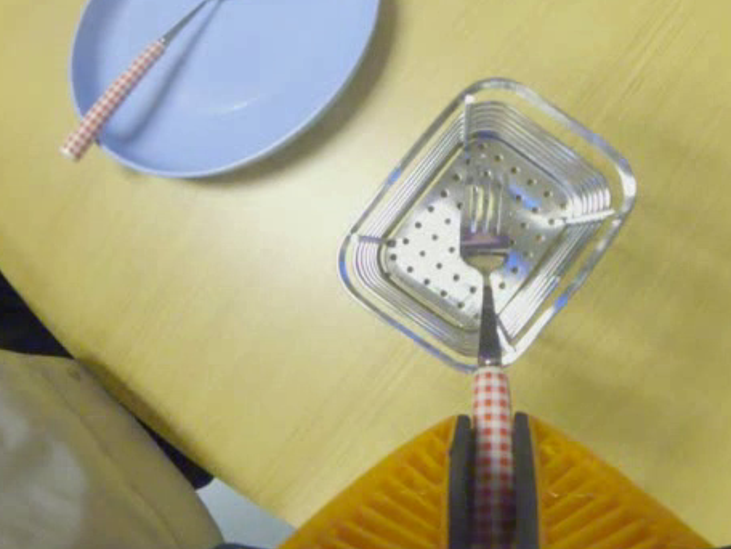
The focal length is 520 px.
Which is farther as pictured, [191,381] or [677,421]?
[191,381]

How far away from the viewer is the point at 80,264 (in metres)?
0.339

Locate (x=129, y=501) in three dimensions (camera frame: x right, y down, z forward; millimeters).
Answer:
(-153, 157, 266)

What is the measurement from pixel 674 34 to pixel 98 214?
0.401 meters

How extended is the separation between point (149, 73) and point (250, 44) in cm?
7.5

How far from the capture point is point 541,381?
0.279 m

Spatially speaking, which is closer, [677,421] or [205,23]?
[677,421]

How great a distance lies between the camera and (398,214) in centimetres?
27.0

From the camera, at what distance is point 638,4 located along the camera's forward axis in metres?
0.250

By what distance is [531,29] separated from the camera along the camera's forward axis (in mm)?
265

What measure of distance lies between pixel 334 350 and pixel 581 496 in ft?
0.679

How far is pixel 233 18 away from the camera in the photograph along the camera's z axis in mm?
289

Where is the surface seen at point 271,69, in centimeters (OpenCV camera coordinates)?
(-6.2, -13.4, 28.7)

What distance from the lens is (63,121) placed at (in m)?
0.337

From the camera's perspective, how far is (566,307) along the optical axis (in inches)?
10.76

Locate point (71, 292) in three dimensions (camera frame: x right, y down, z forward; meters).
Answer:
(-0.221, 0.022, 0.344)

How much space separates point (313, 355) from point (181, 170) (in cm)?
14.2

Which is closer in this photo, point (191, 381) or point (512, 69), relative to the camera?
point (512, 69)

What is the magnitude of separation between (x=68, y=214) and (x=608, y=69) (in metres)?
0.381

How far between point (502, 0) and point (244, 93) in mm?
168

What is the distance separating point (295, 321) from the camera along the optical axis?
0.302m
